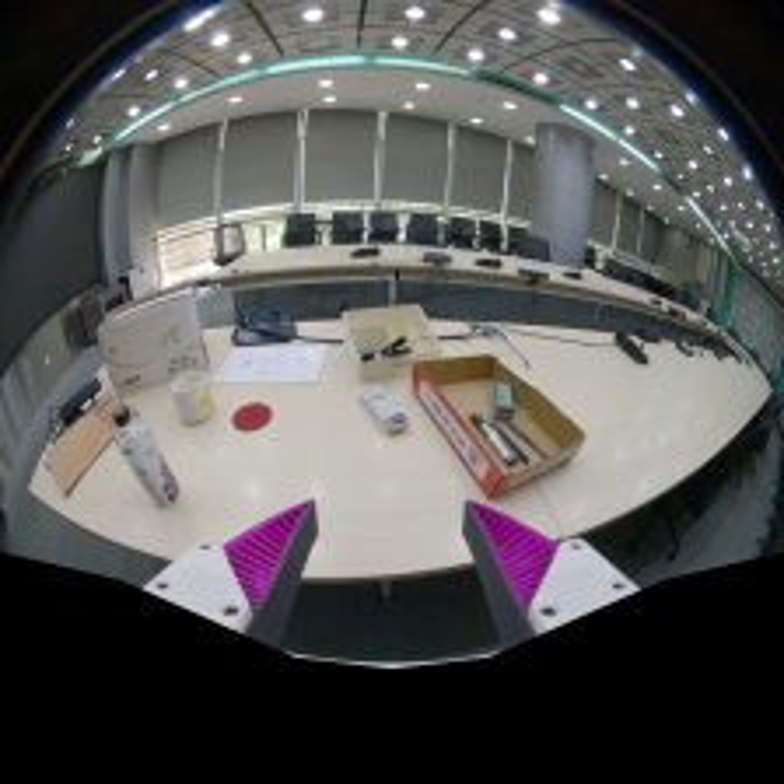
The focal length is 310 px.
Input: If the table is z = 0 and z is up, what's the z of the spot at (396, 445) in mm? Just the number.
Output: 0
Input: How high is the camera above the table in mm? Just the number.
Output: 409
